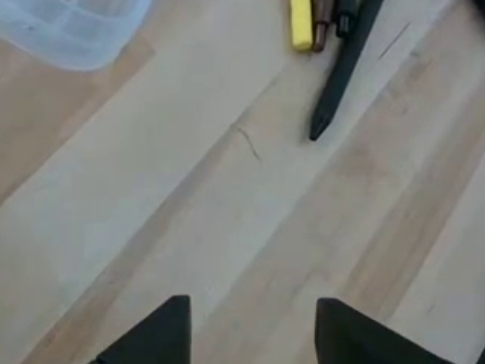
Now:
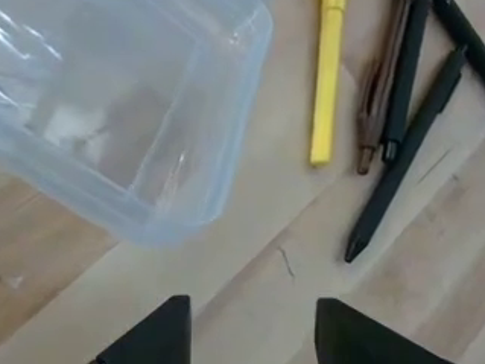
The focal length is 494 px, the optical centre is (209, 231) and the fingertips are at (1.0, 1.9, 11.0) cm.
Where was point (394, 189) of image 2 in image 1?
[353, 65]
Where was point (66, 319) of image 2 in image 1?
[26, 215]
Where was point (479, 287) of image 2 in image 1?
[451, 162]
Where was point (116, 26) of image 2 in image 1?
out of view
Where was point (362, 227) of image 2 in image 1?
[324, 105]
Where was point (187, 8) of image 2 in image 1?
out of view
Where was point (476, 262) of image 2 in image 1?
[446, 137]
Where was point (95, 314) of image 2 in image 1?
[55, 209]
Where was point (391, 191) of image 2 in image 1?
[350, 67]
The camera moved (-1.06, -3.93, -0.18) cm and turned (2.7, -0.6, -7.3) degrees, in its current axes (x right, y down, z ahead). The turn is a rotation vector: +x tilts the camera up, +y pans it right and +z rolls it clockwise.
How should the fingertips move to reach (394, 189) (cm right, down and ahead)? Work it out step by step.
Match in image 1: (353, 65)
Lens distortion: small
Corrected for the turn = (353, 65) rotated by (-2.7, 0.6, 7.3) degrees = (375, 110)
Disparity in y = 110 - 189 = -79 px
Pixels from centre = 110 - 231 = -121 px
Depth = (focal length * move down - pixels from centre * move ahead) / disparity = (494 * (-3.93) - (-121) * (-0.18)) / (-79) = (-1941.42 - 21.78) / (-79) = -1963.2 / (-79) = 24.9 cm
Right of the camera = (x - centre x) * depth / focal length = (394 - 209) * 24.9 / 494 = 9.3 cm
Down from the camera = (y - centre y) * depth / focal length = (189 - 231) * 24.9 / 494 = -2.1 cm
From the fingertips = (right, down, depth) - fingertips = (9.3, -2.1, 24.9) - (1.0, 1.9, 11.0) = (8.3, -4.0, 13.9) cm
If I closed now, would that point be between the fingertips? no
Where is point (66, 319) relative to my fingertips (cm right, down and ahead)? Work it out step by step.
Match in image 1: (26, 215)
Lens distortion: small
Corrected for the turn = (26, 215) rotated by (-2.7, 0.6, 7.3) degrees = (34, 216)
Disparity in y = 216 - 319 = -103 px
Pixels from centre = 216 - 231 = -15 px
Depth = (focal length * move down - pixels from centre * move ahead) / disparity = (494 * (-3.93) - (-15) * (-0.18)) / (-103) = (-1941.42 - 2.7) / (-103) = -1944.12 / (-103) = 18.9 cm
Right of the camera = (x - centre x) * depth / focal length = (66 - 209) * 18.9 / 494 = -5.5 cm
Down from the camera = (y - centre y) * depth / focal length = (319 - 231) * 18.9 / 494 = 3.4 cm
From the fingertips = (right, down, depth) - fingertips = (-5.5, 3.4, 18.9) - (1.0, 1.9, 11.0) = (-6.5, 1.5, 7.9) cm
If I closed now, would that point be between the fingertips? no
